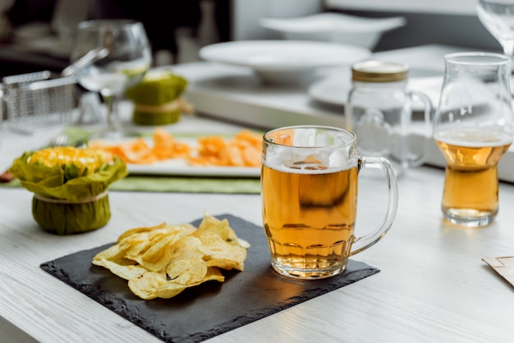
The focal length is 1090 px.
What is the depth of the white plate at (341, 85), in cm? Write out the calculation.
Edge pixels: (307, 89), (440, 91)
Actual span ~ 18.9 cm
Span in pixels = sqrt((440 - 307)**2 + (91 - 89)**2) = 133 px
Depth = focal length * actual span / span in pixels = 1090 * 18.9 / 133 = 154.9 cm
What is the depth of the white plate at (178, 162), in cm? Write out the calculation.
Edge pixels: (88, 145), (262, 145)
Actual span ~ 21.2 cm
Span in pixels = 262 - 88 = 174 px
Depth = focal length * actual span / span in pixels = 1090 * 21.2 / 174 = 132.8 cm
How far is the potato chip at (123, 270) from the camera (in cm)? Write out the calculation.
Edge pixels: (92, 262), (147, 271)
Actual span ~ 5.2 cm
Span in pixels = sqrt((147 - 92)**2 + (271 - 262)**2) = 56 px
Depth = focal length * actual span / span in pixels = 1090 * 5.2 / 56 = 101.2 cm
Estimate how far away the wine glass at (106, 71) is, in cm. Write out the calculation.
Edge pixels: (111, 19), (111, 137)
Actual span ~ 16.1 cm
Span in pixels = 137 - 19 = 118 px
Depth = focal length * actual span / span in pixels = 1090 * 16.1 / 118 = 148.7 cm
